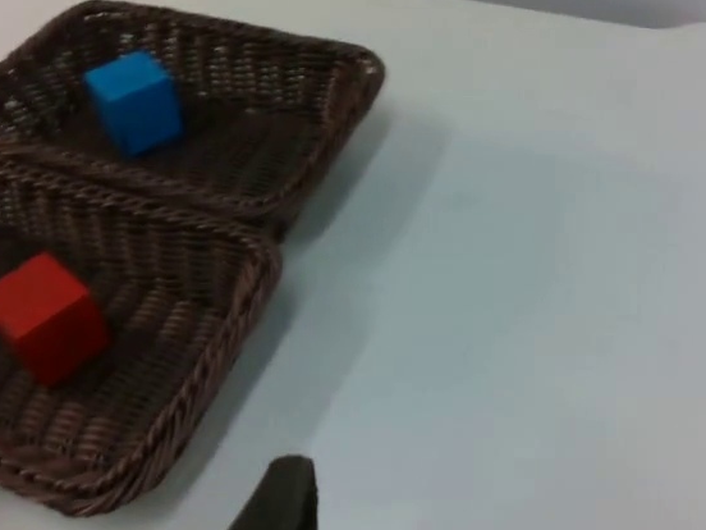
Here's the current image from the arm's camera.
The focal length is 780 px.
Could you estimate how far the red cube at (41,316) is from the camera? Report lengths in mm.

439 millimeters

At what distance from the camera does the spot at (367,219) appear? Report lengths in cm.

56.2 centimeters

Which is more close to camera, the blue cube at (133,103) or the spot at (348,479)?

the spot at (348,479)

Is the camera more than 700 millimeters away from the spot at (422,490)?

no

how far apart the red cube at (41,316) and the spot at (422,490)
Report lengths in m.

0.232 meters

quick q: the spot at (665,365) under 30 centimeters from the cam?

no

